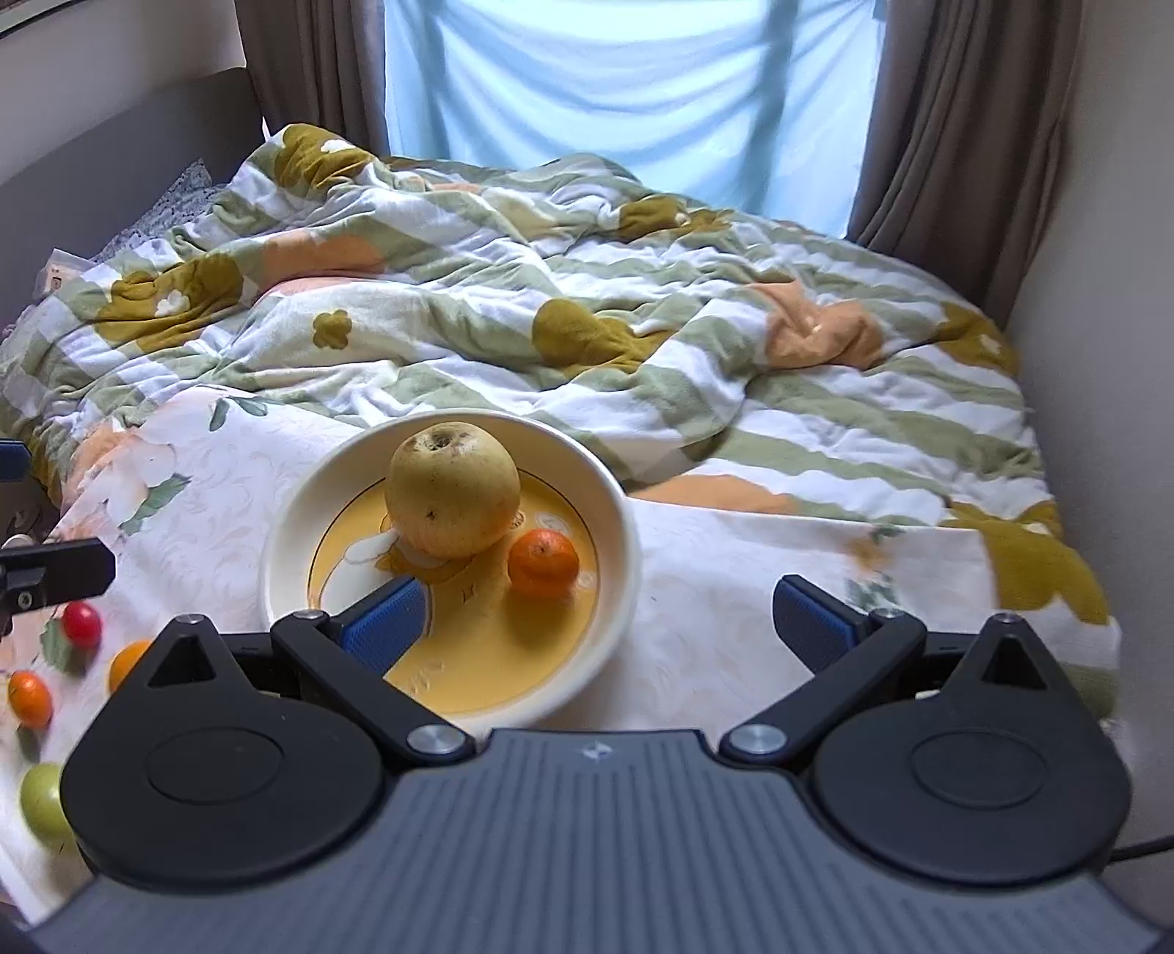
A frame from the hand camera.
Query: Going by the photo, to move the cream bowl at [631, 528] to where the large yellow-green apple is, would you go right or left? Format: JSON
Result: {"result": "left"}
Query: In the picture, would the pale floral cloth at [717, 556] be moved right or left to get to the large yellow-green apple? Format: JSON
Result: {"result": "left"}
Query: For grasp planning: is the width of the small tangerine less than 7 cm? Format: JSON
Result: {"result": true}
